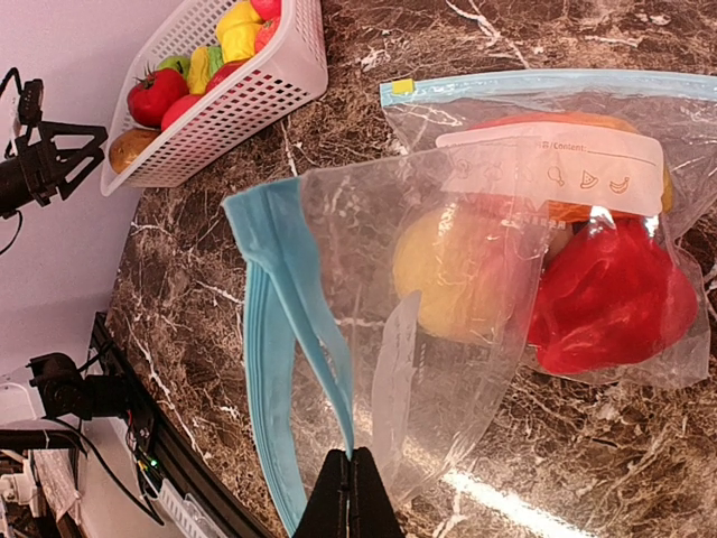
Q1. Give me the depth of the basket at pixel column 268, row 79. Report lengths in centimeters.
A1. Roughly 29.7 cm.

Q2. Please compute the straight-line distance between the basket at pixel column 268, row 79 and the surface at column 654, row 272. Report lengths in centimeters.
A2. Roughly 30.8 cm.

Q3. What's the depth to the surface at column 599, row 258? Report lengths in centimeters.
A3. Roughly 13.8 cm.

Q4. Find the depth of the surface at column 295, row 128. Report lengths in centimeters.
A4. Roughly 37.4 cm.

Q5. What depth does the camera see the surface at column 485, row 191 at? Report lengths in centimeters.
A5. Roughly 15.7 cm.

Q6. Range to the surface at column 48, row 308? Report lengths in centimeters.
A6. Roughly 53.4 cm.

